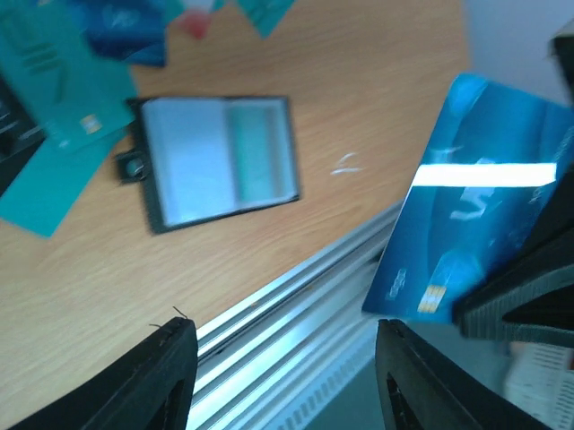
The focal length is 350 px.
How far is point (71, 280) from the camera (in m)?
0.240
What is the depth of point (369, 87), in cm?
43.4
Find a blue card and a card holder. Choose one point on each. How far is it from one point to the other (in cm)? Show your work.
Blue card: at (499, 152), depth ~ 10.7 cm
Card holder: at (210, 159), depth ~ 29.0 cm
Offset across the image ~ 13.0 cm
Depth offset = 29.0 - 10.7 = 18.3 cm
Distance = sqrt(offset across the image**2 + depth offset**2) = sqrt(13.0**2 + 18.3**2) = 22.4 cm
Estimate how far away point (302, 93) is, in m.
0.366
